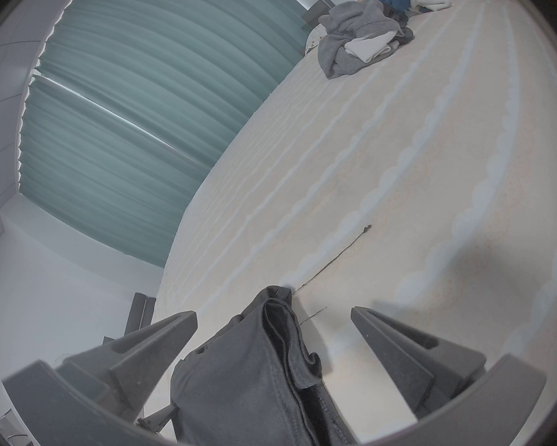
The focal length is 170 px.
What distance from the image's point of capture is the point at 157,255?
1938 mm

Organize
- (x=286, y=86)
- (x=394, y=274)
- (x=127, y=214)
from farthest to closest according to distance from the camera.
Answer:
(x=127, y=214)
(x=286, y=86)
(x=394, y=274)

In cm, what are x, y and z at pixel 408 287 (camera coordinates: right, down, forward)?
(8.6, 4.1, 9.0)

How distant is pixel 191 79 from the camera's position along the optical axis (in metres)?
1.005

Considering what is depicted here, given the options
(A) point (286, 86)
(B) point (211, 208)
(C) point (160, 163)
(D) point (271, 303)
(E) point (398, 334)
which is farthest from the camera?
(C) point (160, 163)

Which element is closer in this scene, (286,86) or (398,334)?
(398,334)

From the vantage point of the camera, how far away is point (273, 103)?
27.66 inches

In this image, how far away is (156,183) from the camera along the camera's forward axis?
4.696ft

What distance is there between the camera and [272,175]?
1.043ft

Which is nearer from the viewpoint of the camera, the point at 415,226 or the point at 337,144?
the point at 415,226

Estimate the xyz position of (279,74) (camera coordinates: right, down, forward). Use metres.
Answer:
(0.021, -1.248, 1.157)

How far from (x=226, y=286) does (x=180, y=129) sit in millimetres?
1534

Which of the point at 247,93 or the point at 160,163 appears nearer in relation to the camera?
the point at 247,93

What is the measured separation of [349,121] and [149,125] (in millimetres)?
1663

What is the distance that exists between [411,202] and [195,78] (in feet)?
5.388

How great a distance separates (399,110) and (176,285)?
69.9 centimetres

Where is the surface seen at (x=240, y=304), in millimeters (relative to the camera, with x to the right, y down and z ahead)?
(-51, 111, 213)

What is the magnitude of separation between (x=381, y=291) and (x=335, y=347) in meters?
0.054

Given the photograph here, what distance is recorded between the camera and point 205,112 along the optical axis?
120.2 centimetres

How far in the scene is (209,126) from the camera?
1284mm

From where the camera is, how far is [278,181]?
0.291 m

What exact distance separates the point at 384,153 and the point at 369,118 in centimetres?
7.8

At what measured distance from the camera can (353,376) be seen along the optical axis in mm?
84
